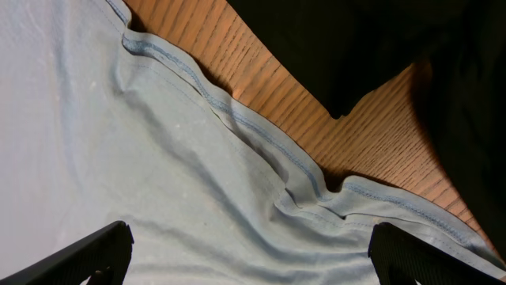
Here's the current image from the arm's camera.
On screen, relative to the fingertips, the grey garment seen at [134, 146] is higher.
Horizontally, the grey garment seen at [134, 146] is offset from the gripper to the left.
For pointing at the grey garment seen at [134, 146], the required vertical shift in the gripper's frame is down.
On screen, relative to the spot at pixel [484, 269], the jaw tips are higher.
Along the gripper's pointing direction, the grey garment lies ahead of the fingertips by 14.4 cm.
